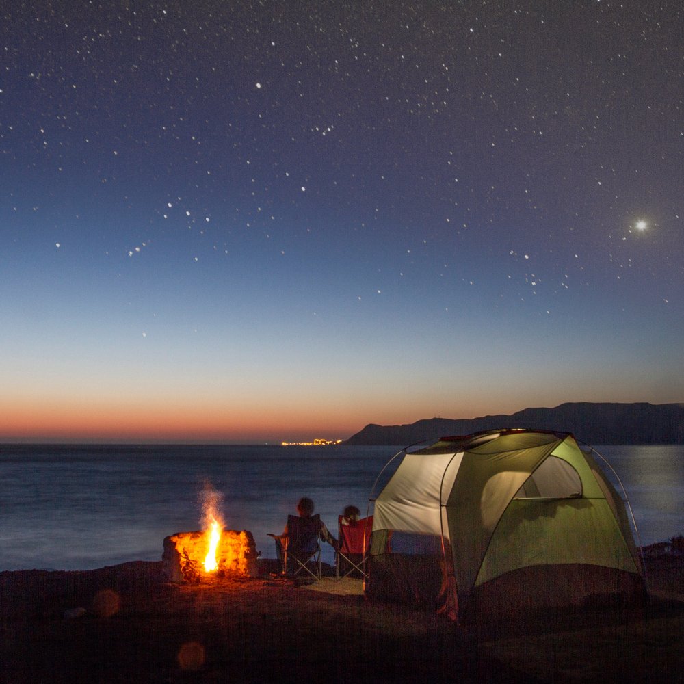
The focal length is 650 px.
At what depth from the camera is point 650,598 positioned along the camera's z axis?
297 inches

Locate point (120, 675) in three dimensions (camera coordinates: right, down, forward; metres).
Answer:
(-1.66, 2.50, 4.88)

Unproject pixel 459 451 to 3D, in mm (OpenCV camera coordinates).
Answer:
(1382, 1278, 7609)

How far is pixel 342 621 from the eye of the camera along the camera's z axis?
659 cm

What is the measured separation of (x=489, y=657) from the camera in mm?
5332

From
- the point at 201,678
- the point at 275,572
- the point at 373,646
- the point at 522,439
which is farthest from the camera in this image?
the point at 275,572

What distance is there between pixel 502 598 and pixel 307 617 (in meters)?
2.08

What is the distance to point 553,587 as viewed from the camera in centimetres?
718

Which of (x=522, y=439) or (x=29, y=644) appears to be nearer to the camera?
(x=29, y=644)

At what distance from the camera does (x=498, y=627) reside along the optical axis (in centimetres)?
637

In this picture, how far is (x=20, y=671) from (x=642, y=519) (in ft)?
77.8

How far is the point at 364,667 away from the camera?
506 centimetres

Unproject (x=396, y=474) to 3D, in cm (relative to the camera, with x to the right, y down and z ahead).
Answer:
(71, 172, 845)

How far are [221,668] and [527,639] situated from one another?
2743 mm

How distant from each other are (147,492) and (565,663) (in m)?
39.1

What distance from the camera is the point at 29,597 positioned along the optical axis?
7.84 meters

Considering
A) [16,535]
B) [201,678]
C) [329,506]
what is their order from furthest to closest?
[329,506] → [16,535] → [201,678]

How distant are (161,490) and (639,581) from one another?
131 ft

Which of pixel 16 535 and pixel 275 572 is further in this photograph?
pixel 16 535

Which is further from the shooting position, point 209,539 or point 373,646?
point 209,539

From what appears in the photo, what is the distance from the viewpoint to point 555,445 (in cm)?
743

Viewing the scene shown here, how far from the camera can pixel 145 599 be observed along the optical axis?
7543 mm

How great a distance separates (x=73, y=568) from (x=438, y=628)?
11548 mm
